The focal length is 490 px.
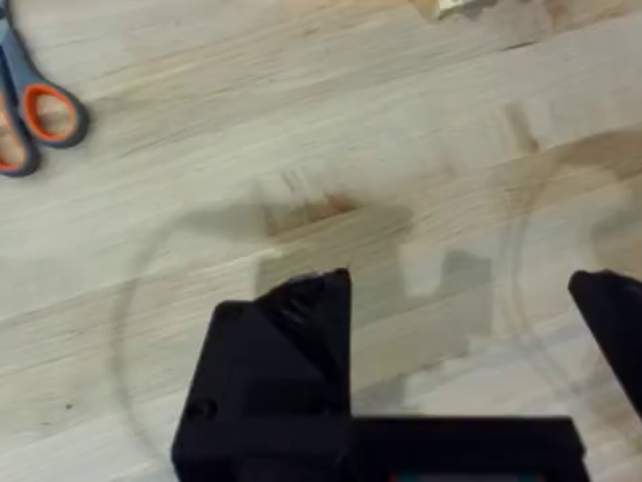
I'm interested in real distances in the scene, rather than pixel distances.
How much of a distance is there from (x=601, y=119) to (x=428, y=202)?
170 millimetres

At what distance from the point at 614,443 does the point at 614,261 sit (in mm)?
155

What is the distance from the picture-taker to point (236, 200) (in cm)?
38.4

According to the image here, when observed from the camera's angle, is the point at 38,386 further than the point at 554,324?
No

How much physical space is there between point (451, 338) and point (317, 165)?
0.581ft

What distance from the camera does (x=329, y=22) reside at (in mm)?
393

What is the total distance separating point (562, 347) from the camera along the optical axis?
39.8 cm

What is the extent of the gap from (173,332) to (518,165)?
30.9cm

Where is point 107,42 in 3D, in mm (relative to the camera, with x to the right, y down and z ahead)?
(-161, -151, 382)

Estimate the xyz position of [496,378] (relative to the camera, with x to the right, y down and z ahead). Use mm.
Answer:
(145, 113, 393)

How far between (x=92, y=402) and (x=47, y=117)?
215 millimetres

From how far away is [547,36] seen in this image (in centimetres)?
40.5

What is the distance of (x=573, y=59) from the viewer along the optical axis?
1.331 feet

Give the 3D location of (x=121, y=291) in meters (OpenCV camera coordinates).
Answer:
(-0.150, 0.038, 0.377)

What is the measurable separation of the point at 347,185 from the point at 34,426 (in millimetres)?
294

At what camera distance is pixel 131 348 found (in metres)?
0.38

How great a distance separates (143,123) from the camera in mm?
382

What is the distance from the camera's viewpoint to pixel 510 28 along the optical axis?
40.3cm

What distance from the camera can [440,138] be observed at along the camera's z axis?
396 millimetres
